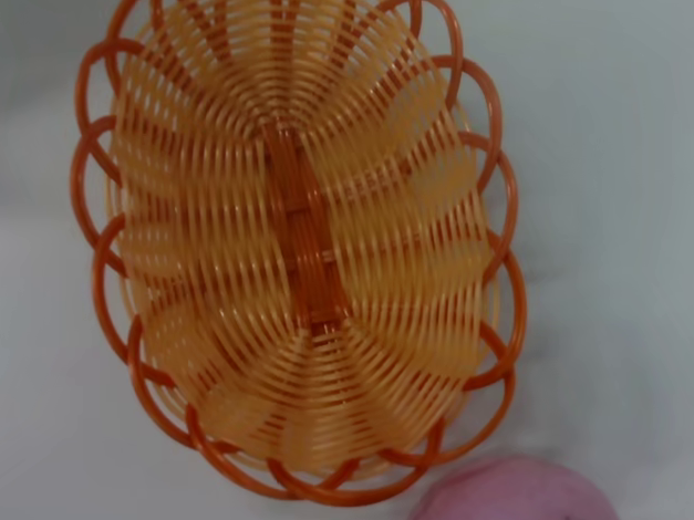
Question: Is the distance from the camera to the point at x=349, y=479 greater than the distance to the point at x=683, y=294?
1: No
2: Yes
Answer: 1

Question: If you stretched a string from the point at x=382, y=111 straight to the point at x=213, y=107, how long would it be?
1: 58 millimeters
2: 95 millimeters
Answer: 1

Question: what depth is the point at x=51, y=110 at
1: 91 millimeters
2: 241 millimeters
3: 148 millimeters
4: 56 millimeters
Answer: 2

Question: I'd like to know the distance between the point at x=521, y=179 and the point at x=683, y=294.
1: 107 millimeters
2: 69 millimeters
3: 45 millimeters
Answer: 2

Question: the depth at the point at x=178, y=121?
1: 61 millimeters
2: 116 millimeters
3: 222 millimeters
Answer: 3

